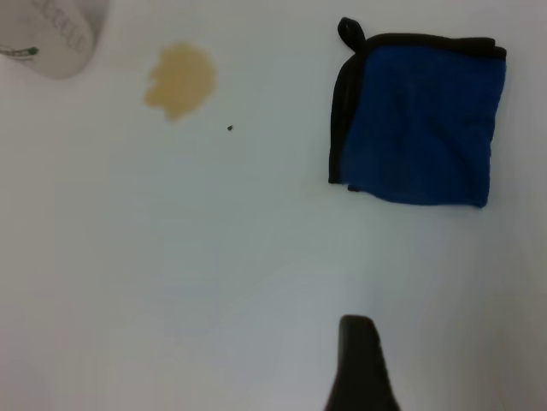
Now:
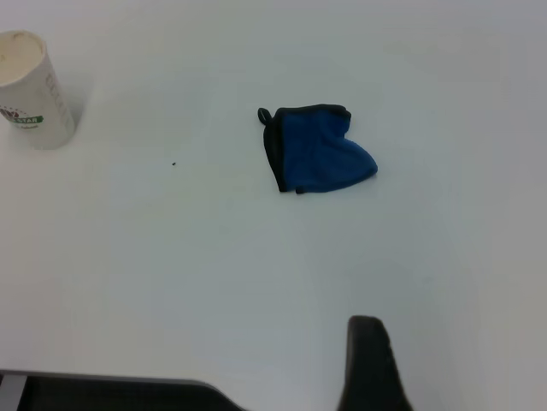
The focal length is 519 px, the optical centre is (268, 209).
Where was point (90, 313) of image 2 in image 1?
[110, 352]
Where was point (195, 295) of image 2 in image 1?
[248, 352]
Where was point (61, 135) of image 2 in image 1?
[73, 62]
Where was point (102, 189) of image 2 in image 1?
[131, 159]
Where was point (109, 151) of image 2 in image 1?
[142, 92]
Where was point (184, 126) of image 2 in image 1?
[253, 60]
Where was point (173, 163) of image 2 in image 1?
[233, 128]
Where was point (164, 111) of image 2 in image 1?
[225, 28]
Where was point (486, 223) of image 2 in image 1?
out of view
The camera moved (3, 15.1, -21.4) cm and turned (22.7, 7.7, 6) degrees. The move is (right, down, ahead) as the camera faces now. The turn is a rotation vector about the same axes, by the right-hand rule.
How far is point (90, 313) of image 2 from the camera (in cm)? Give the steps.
Match in image 1: (110, 352)
Lens distortion: small
Corrected for the turn = (110, 352) rotated by (-22.7, -7.7, -6) degrees = (13, 662)
Shift in y = 662 - 313 = 349 px
Pixels from centre = 662 - 209 = 453 px
Depth = (focal length * move down - pixels from centre * move ahead) / shift = (519 * 15.1 - 453 * (-21.4)) / 349 = (7836.9 - (-9694.2)) / 349 = 17531.1 / 349 = 50.2 cm
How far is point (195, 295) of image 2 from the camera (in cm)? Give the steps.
Match in image 1: (248, 352)
Lens distortion: small
Corrected for the turn = (248, 352) rotated by (-22.7, -7.7, -6) degrees = (195, 626)
Shift in y = 626 - 295 = 331 px
Pixels from centre = 626 - 209 = 417 px
Depth = (focal length * move down - pixels from centre * move ahead) / shift = (519 * 15.1 - 417 * (-21.4)) / 331 = (7836.9 - (-8923.8)) / 331 = 16760.7 / 331 = 50.6 cm
